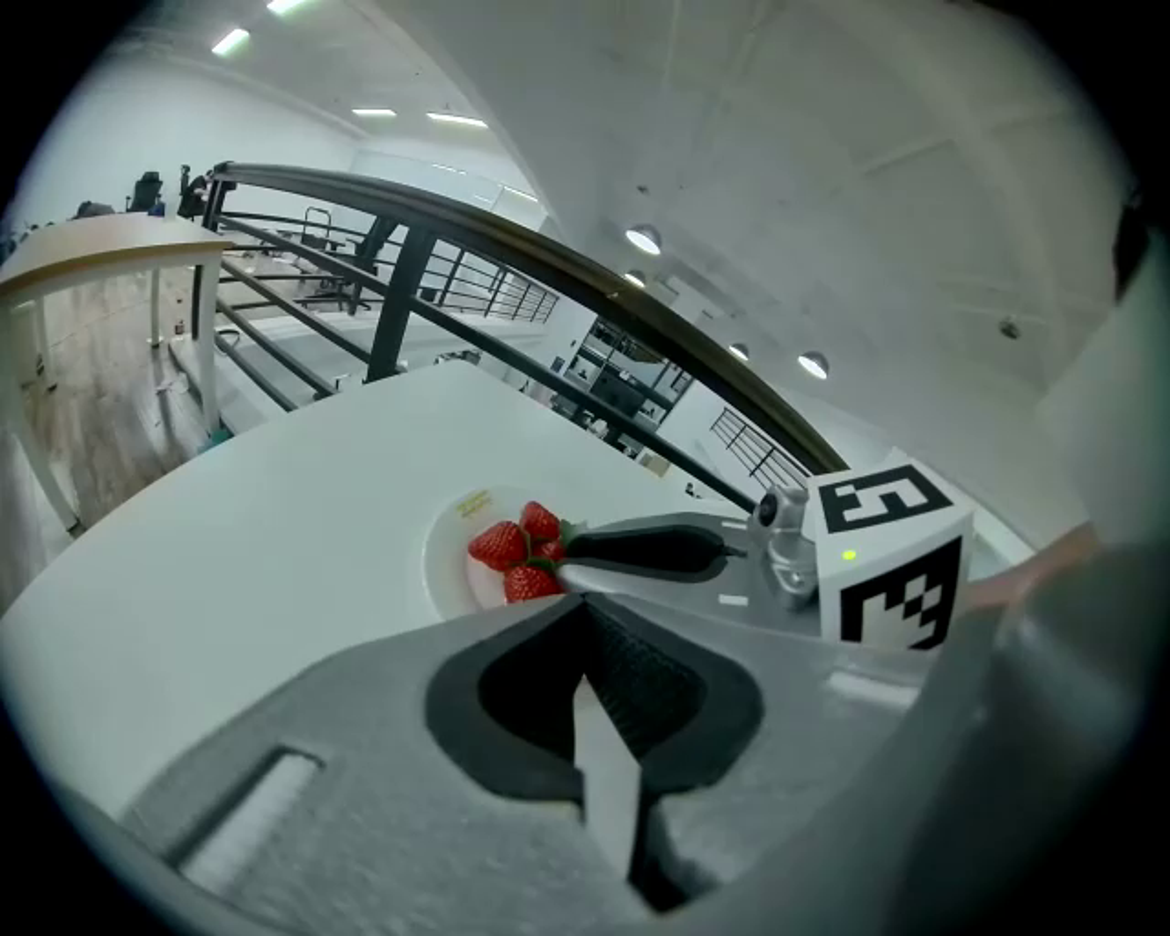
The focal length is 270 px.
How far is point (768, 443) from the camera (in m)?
5.833
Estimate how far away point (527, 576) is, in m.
0.149
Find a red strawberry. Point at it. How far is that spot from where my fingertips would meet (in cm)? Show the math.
Where the fingertips would meet: at (601, 590), depth: about 11.0 cm
Red strawberry: at (498, 547), depth: about 16.4 cm
Ahead = object depth - fingertip depth = 16.4 - 11.0 = 5.4 cm
Right of the fingertips: about -6.1 cm
Down from the fingertips: about -0.1 cm
Straight-line distance = sqrt(ahead^2 + right^2 + down^2) = sqrt(5.4^2 + (-6.1)^2 + (-0.1)^2) = 8.1 cm
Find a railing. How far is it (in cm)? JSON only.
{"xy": [478, 242], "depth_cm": 43.8}
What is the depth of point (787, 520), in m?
0.121
